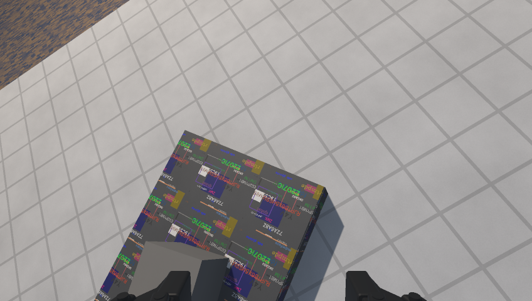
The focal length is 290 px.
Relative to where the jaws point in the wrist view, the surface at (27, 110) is 0.089 metres up.
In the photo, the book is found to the left of the gripper.
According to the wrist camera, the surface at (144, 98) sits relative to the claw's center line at 0.103 metres up.
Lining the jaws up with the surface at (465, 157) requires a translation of 0.165 metres to the right and 0.048 metres up.
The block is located 0.083 metres from the end effector's fingertips.
